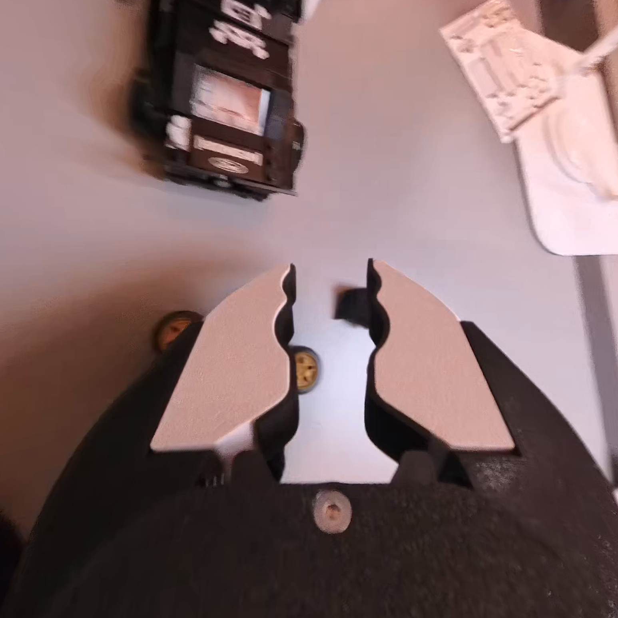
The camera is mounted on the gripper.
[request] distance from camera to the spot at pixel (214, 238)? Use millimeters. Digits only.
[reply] 167
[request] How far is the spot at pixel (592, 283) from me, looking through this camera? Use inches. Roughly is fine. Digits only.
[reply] 11
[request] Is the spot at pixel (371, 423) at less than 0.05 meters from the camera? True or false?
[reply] false
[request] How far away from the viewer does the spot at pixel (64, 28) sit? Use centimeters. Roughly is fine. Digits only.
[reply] 15
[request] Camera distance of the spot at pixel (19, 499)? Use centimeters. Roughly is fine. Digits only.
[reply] 14
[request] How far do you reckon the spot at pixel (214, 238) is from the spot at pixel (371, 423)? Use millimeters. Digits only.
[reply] 126
